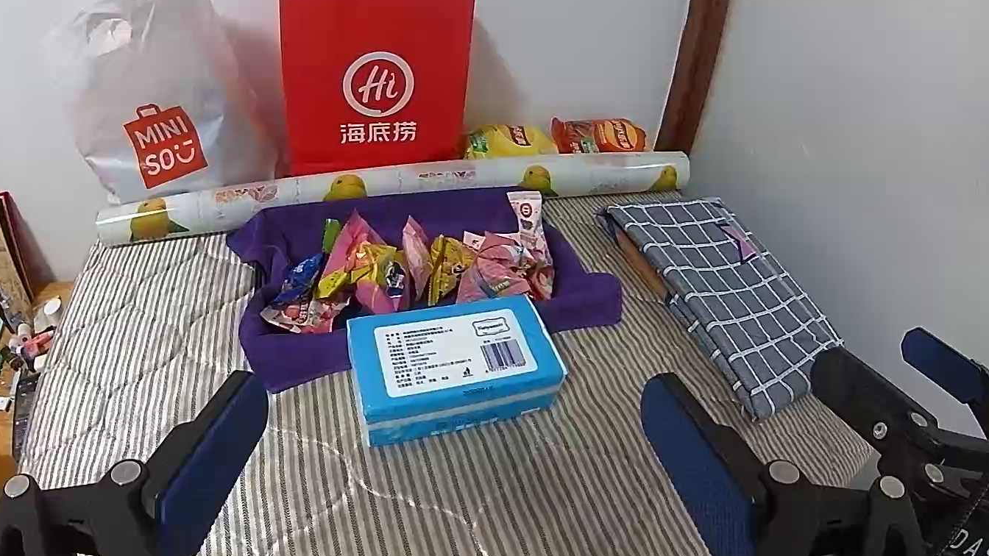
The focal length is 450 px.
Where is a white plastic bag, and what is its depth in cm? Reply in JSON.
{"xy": [153, 95], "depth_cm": 39.3}
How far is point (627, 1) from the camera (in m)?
0.646
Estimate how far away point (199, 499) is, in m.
0.067
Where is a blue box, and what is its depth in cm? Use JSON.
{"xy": [455, 368], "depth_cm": 32.1}
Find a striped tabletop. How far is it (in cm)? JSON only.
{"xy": [402, 537], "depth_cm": 26.7}
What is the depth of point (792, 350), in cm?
40.3
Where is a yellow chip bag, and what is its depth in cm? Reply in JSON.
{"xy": [511, 140], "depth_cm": 65.5}
